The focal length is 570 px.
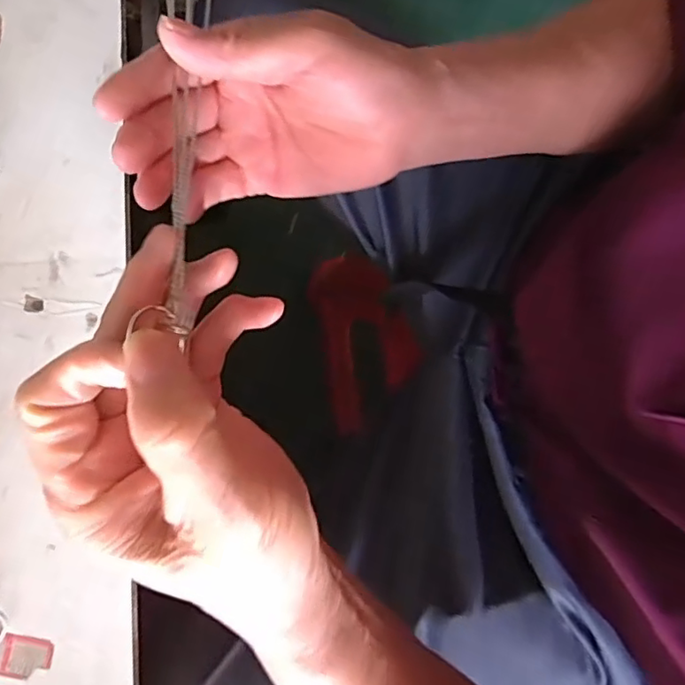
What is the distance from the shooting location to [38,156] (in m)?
0.35

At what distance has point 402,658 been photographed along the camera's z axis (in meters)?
0.28

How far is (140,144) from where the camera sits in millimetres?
213

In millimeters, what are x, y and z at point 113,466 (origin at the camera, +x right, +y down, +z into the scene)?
(-78, 40, 194)

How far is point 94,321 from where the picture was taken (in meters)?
0.36

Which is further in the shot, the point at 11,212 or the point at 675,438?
the point at 11,212

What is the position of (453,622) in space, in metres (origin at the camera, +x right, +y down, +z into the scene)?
(0.065, 0.171, 0.425)

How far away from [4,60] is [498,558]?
0.48 m

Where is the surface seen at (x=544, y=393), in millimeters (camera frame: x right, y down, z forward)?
(106, 22, 343)

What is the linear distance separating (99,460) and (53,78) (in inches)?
11.84

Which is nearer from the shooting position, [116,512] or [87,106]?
[116,512]

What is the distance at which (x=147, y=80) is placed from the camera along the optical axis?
8.74 inches

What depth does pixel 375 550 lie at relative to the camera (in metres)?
0.42

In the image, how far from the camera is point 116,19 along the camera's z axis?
1.156 feet

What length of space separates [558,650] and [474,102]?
1.187 feet

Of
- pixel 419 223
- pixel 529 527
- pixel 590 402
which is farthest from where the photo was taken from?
pixel 419 223

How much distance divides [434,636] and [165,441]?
30.7 cm

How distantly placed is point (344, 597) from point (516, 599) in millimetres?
225

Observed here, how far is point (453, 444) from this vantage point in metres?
0.45

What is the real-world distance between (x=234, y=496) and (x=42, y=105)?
32.3cm

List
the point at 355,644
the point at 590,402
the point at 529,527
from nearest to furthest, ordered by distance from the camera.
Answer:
the point at 355,644 < the point at 590,402 < the point at 529,527

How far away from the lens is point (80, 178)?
35.8 centimetres

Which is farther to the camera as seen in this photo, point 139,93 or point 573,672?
point 573,672
